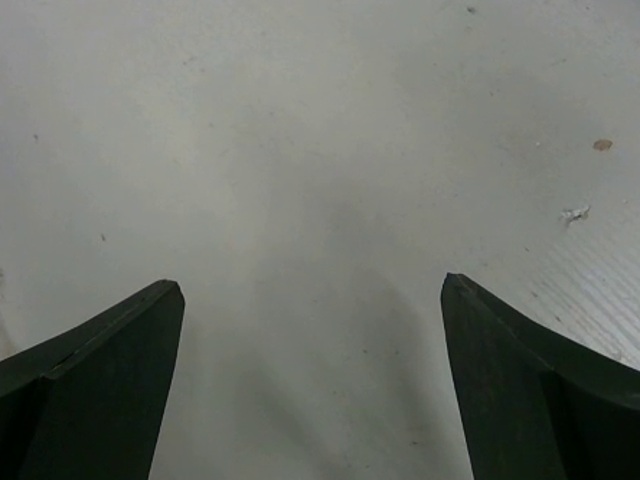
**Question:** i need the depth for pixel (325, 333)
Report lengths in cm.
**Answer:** 19.2 cm

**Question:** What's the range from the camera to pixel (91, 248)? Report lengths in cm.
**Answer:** 21.9 cm

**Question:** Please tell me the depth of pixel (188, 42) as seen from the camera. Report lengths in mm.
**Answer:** 233 mm

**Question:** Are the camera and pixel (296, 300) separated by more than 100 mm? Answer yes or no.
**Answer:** Yes

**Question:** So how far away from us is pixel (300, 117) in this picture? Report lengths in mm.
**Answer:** 214 mm

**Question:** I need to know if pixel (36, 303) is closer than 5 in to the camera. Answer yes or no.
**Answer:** No

